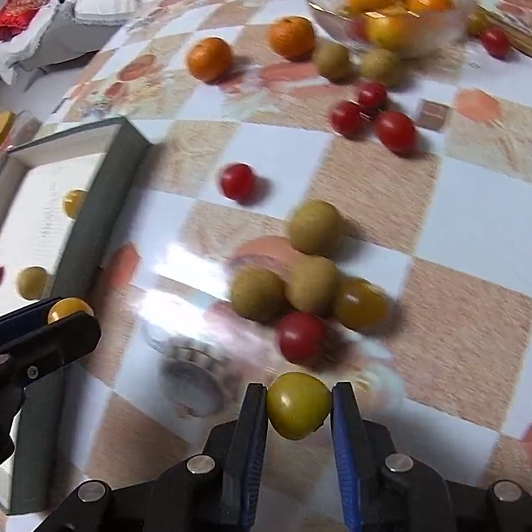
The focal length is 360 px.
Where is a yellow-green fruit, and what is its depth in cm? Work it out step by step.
Pixel: (297, 397)
Endpoints: (278, 377), (316, 429)
Apparent size = sqrt((316 - 278)**2 + (429 - 377)**2) = 64 px
True size ~ 2.1 cm
Depth = focal length * true size / apparent size = 360 * 2.1 / 64 = 11.8 cm
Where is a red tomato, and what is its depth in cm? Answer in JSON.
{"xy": [395, 131], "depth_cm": 16.9}
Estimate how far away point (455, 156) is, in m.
0.174
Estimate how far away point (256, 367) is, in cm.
17.3
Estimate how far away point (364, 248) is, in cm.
17.4
